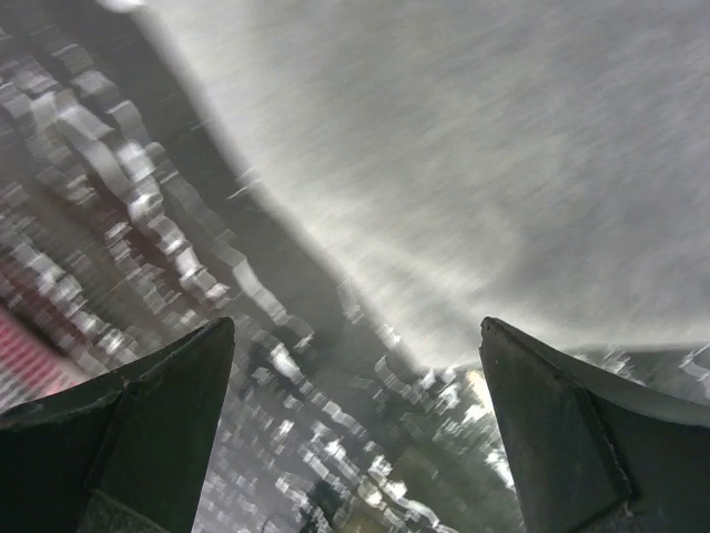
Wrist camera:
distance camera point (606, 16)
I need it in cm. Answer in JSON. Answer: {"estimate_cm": 12.4}
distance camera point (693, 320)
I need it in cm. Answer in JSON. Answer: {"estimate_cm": 16.8}
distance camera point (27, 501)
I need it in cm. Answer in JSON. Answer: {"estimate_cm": 6.0}
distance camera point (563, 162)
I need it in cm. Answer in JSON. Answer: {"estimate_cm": 15.3}
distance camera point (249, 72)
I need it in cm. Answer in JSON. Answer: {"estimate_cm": 18.5}
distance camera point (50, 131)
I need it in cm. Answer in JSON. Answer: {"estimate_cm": 27.0}
